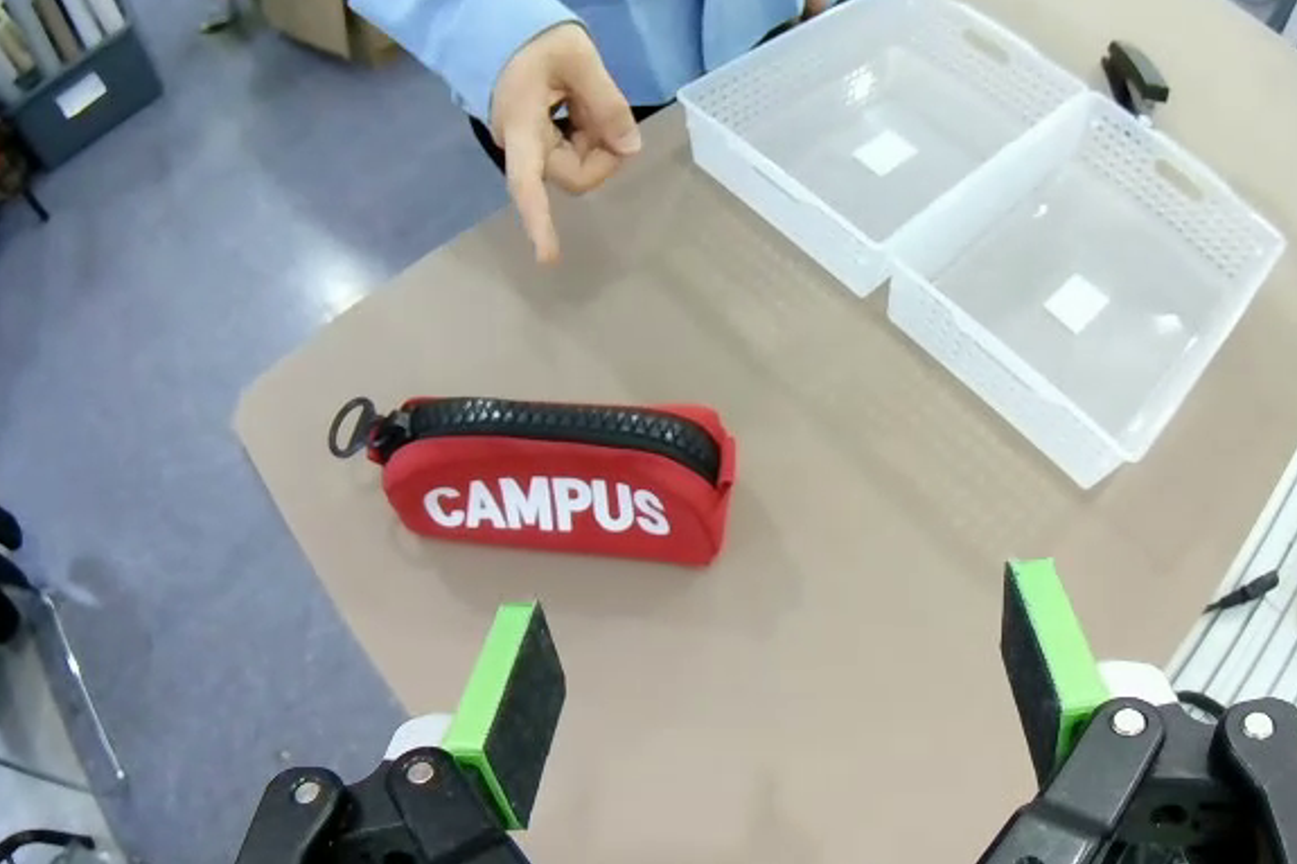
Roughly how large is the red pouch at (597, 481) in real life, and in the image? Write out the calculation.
Real size ≈ 19.9 cm
Opposite edges: (385, 472), (729, 487)
Apparent size = √((729 - 385)² + (487 - 472)²) = 344 px
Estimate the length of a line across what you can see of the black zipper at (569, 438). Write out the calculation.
Real size ≈ 20.0 cm
Opposite edges: (378, 425), (720, 449)
Apparent size = √((720 - 378)² + (449 - 425)²) = 343 px
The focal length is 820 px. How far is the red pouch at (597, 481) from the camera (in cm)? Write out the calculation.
Depth = focal length × real size / apparent size = 820 × 19.9 / 344 = 47.4 cm
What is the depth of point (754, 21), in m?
0.772
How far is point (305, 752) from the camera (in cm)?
123.5
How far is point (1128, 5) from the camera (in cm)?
83.6
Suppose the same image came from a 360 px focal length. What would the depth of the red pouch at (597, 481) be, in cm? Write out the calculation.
Depth = focal length × real size / apparent size = 360 × 19.9 / 344 = 20.8 cm
